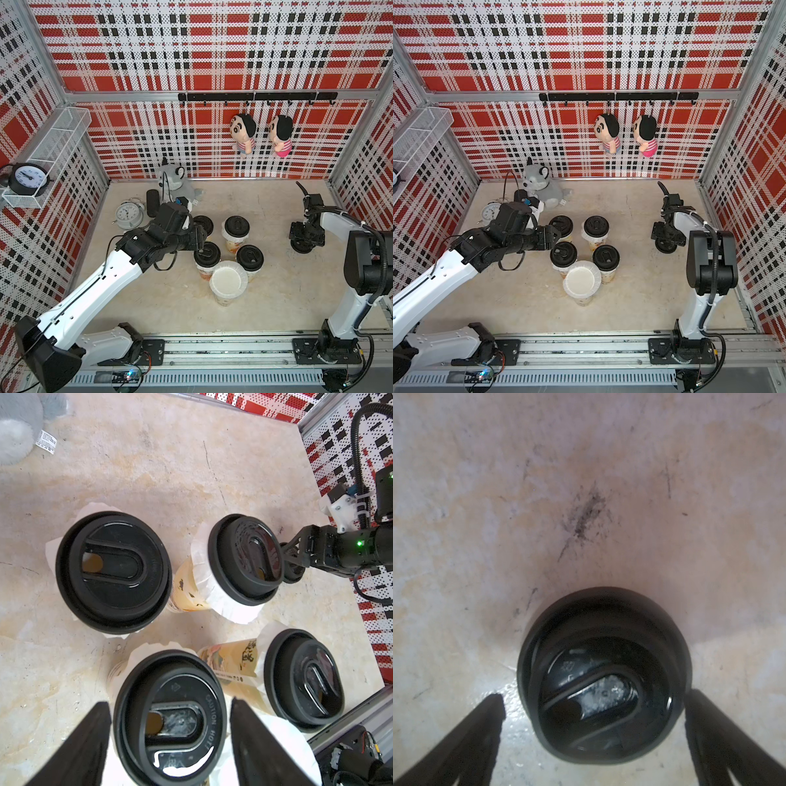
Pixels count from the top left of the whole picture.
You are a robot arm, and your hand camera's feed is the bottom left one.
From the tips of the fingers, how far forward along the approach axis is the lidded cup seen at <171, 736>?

Roughly 28 millimeters.

